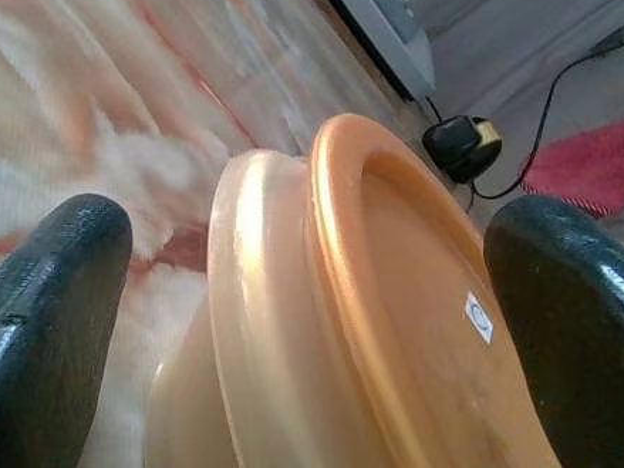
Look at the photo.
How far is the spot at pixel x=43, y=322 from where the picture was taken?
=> Approximately 6.6 centimetres
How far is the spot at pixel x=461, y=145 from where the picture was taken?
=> Approximately 57.9 centimetres
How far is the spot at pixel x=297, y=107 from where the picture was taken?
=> Approximately 32.3 centimetres
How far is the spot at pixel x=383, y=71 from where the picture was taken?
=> Approximately 61.7 centimetres
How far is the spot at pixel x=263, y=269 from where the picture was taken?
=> Approximately 8.8 centimetres
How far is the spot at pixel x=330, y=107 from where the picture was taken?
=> Approximately 37.4 centimetres
